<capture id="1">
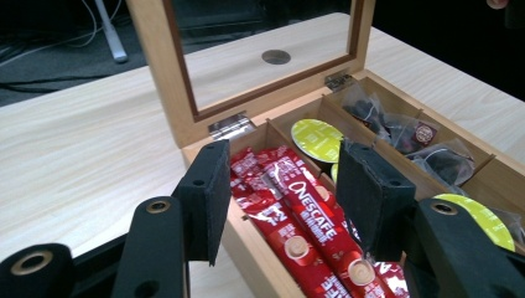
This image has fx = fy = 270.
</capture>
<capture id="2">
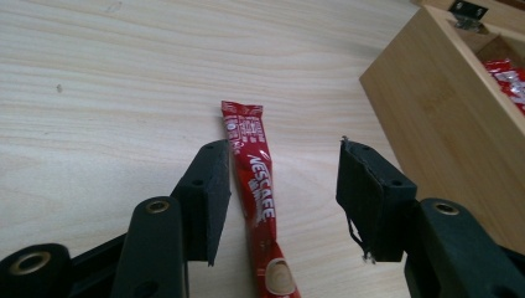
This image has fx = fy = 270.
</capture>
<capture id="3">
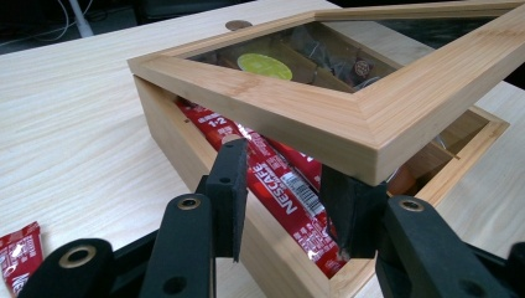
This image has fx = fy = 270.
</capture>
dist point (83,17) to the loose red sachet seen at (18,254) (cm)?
193.9
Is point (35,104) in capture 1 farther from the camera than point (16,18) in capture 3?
no
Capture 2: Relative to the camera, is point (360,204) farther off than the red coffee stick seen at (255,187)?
no
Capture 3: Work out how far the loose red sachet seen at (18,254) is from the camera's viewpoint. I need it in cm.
18.5
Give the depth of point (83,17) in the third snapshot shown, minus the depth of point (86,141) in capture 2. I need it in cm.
150.7
